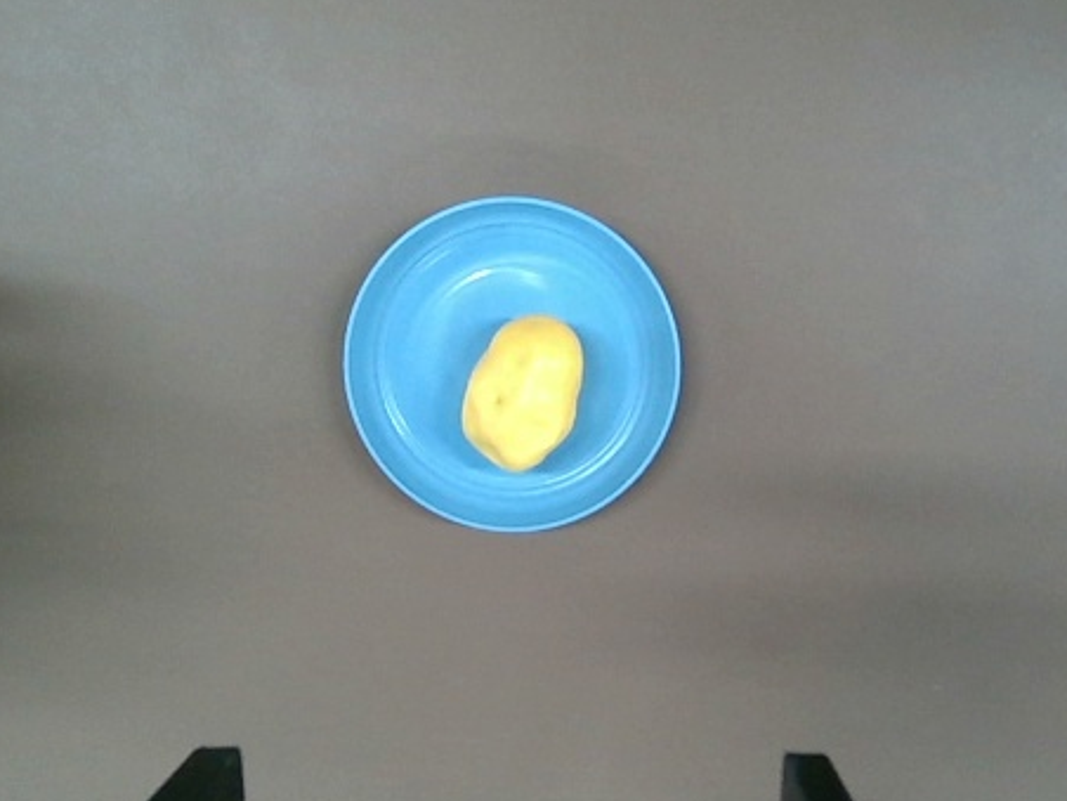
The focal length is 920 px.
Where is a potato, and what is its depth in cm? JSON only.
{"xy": [525, 391], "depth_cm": 51.5}
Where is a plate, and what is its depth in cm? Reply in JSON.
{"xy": [395, 379], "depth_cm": 55.5}
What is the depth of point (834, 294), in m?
0.56
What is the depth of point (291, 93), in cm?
53.1
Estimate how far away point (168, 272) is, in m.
0.55
